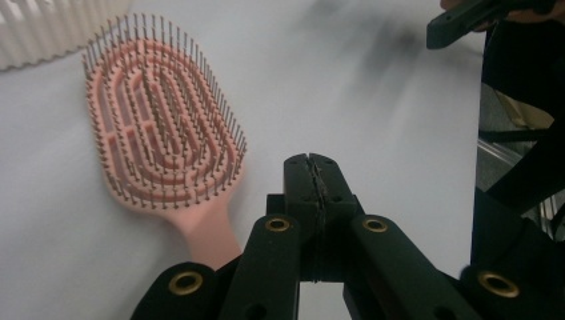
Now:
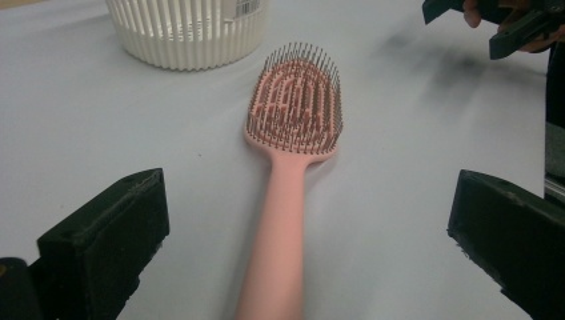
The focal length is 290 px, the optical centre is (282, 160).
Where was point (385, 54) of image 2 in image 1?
[309, 25]
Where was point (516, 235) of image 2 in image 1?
on the gripper
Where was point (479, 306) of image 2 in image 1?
out of view
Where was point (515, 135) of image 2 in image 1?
[447, 139]
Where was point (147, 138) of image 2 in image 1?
out of view
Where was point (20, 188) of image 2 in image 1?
out of view
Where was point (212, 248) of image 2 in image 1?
out of view
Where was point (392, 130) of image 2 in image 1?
[304, 144]
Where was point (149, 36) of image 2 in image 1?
out of view
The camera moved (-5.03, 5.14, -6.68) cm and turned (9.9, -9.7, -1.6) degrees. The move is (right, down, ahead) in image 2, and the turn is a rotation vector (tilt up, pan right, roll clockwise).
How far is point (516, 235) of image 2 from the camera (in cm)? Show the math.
Match in image 1: it moves with the camera, so can't triangulate
Depth by eye: about 6.8 cm
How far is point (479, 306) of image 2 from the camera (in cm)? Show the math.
Match in image 1: out of view, so can't triangulate
Depth by eye: about 16.5 cm
